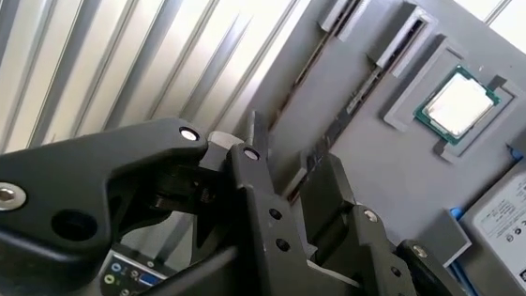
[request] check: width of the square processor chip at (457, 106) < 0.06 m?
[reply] Yes.
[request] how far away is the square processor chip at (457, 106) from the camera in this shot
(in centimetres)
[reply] 22.2 cm.
